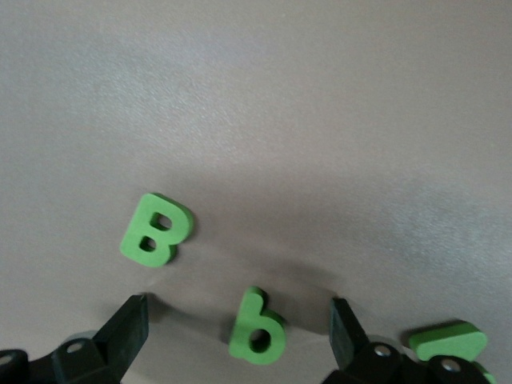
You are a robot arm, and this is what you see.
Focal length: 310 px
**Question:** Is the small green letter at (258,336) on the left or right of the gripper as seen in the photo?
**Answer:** right

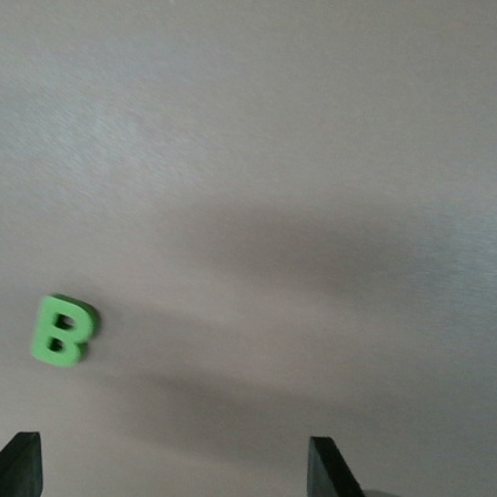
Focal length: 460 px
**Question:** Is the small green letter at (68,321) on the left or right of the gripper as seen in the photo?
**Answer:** left

